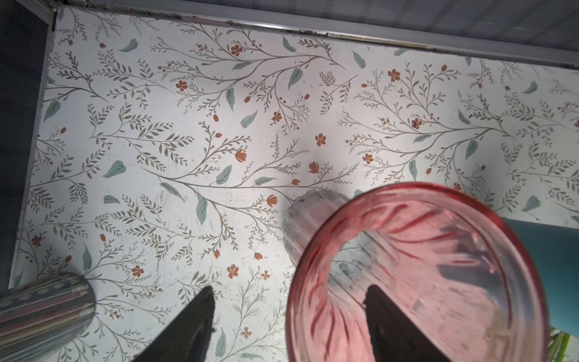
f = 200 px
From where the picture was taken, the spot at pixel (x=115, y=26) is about 11.7 inches away.
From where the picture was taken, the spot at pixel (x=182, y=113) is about 11.5 inches away.
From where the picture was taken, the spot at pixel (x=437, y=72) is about 12.2 inches away.
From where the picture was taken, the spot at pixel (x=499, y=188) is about 12.0 inches away.
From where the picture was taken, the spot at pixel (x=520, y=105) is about 12.3 inches away.
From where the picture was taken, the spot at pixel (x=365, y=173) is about 11.7 inches away.
